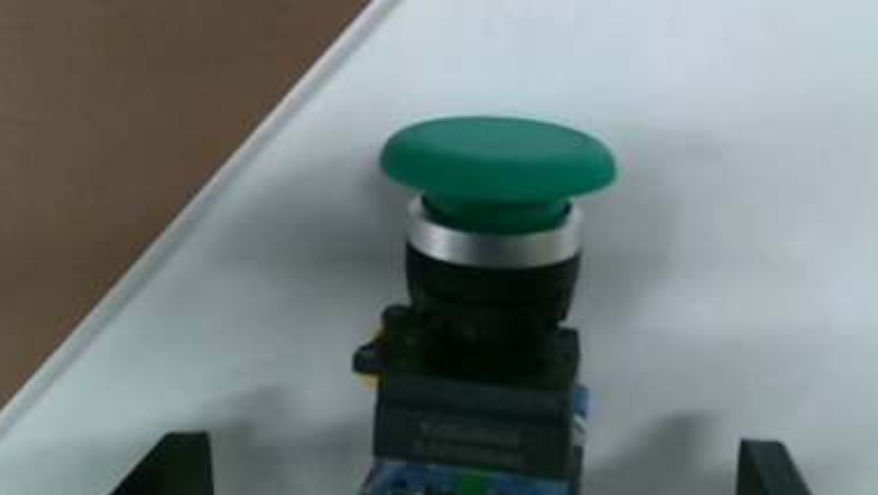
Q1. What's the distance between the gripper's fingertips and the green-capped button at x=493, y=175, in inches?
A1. 2.1 in

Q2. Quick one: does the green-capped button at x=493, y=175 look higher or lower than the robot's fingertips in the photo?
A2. higher

